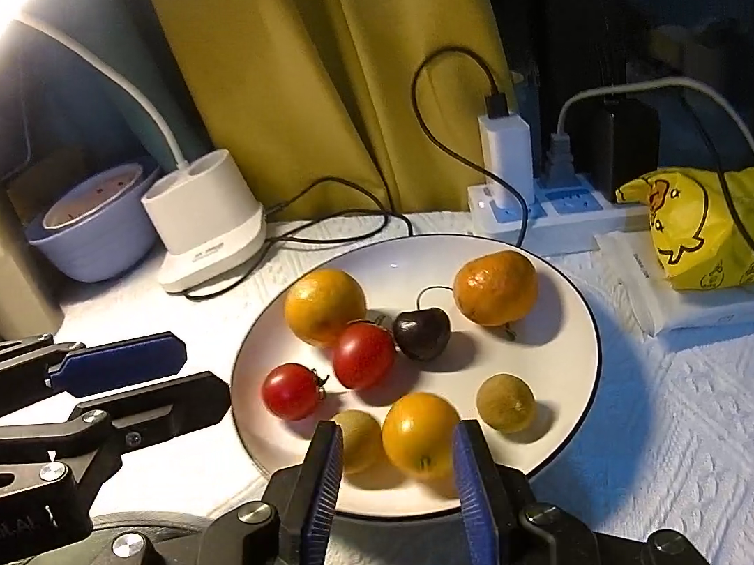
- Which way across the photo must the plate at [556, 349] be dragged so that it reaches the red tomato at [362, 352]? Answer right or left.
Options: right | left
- left
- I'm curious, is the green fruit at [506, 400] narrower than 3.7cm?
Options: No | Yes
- Yes
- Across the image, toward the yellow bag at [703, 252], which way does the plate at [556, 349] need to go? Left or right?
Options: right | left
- right
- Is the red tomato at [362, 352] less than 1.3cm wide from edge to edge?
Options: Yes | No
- No
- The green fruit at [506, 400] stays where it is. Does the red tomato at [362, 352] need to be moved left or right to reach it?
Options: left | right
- right
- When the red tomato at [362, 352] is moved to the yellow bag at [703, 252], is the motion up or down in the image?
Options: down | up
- up
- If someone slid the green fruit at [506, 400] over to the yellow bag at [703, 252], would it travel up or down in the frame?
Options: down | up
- up
